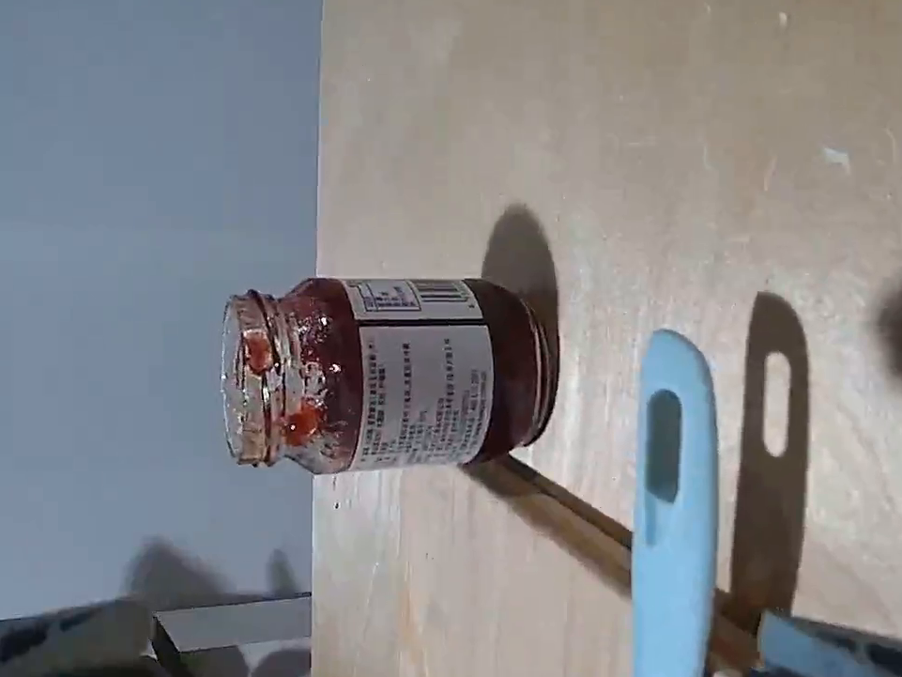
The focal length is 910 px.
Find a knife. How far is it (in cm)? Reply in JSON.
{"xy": [676, 389], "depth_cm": 16.9}
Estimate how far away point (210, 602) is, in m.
1.91
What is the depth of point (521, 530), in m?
0.26
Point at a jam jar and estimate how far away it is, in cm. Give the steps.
Pixel: (343, 369)
Edges: (389, 279), (389, 468)
Span in pixels = 468 − 279 = 189 px
Real span ≈ 5.3 cm
Distance from the camera = focal length × real span / span in pixels = 910 × 5.3 / 189 = 25.5 cm
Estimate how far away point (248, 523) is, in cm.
190.7
